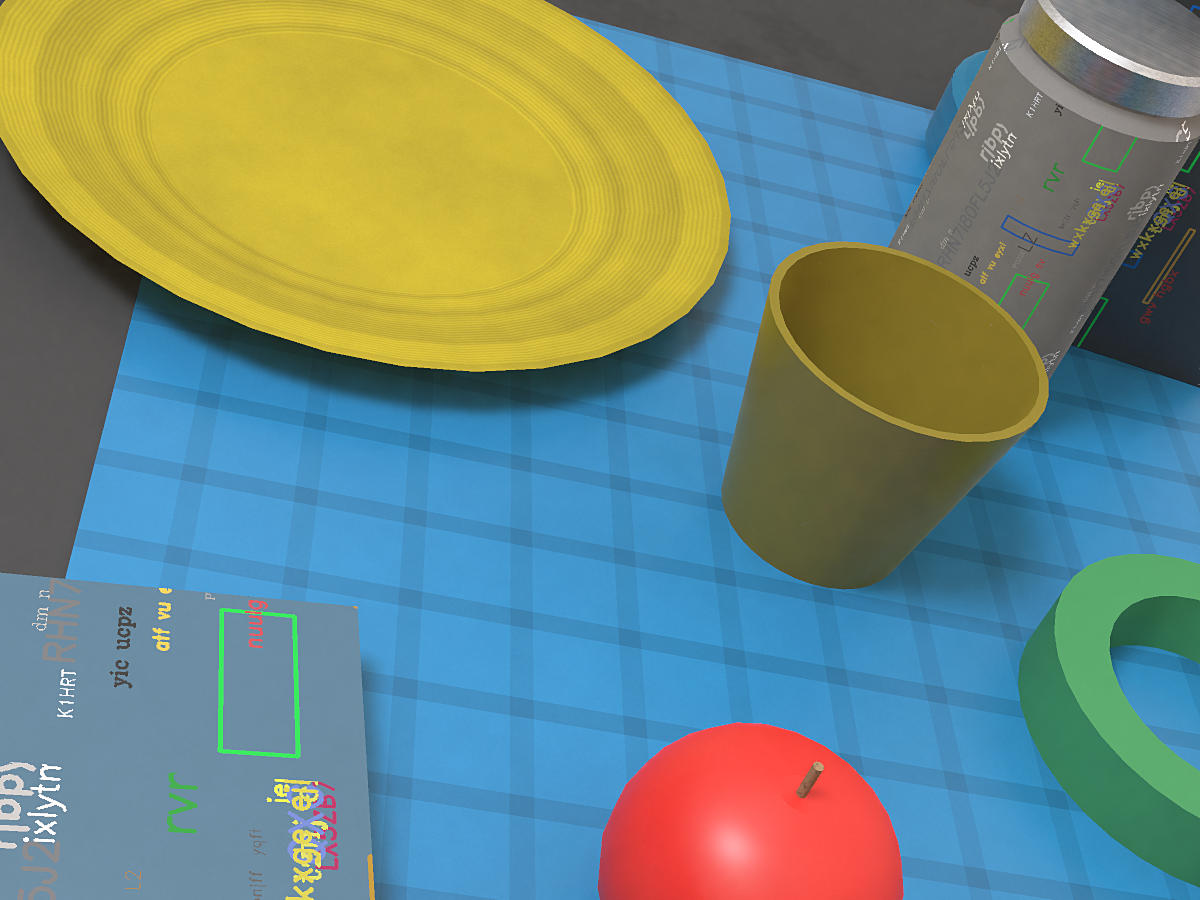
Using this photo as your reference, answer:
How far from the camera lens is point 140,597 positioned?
43.3cm

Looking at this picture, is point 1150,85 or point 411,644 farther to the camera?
point 1150,85

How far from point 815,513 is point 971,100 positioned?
15.0cm

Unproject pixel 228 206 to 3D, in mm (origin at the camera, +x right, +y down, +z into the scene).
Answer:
(-122, -80, 586)

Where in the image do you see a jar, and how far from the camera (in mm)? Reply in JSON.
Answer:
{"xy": [1060, 158], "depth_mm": 545}

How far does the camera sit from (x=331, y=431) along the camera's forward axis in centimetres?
52.9

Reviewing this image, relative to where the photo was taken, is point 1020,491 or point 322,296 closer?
point 322,296

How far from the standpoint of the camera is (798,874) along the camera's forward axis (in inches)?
15.10

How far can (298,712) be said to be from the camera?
422mm

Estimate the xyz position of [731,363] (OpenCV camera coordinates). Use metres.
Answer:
(0.045, -0.030, 0.615)

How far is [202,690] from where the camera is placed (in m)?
0.418

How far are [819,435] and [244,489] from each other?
16.2 cm

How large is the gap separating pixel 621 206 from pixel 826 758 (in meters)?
0.290

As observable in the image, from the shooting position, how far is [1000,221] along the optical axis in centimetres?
56.5

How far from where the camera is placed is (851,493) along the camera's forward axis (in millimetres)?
511

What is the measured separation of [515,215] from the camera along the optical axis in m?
0.632

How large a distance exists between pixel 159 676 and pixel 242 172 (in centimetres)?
23.6

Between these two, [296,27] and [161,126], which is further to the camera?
[296,27]
